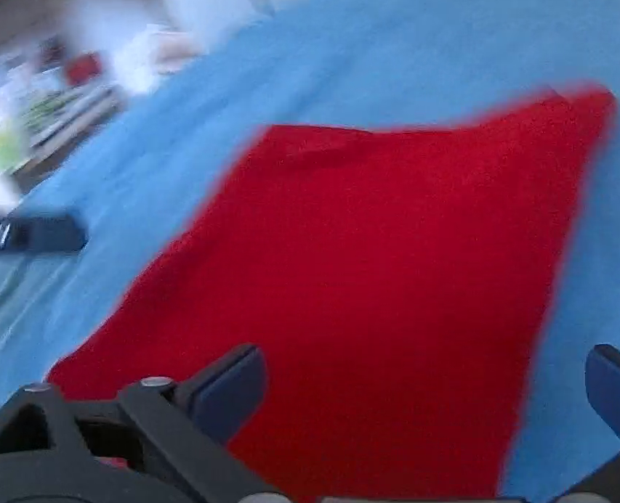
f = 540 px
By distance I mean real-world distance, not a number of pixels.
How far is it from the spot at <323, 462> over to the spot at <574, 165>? 7.8 inches
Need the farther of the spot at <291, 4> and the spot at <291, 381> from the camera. the spot at <291, 4>
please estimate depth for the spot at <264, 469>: 8.0 inches
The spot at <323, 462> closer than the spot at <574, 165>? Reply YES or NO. YES
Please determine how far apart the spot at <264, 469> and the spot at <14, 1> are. 52.5 inches
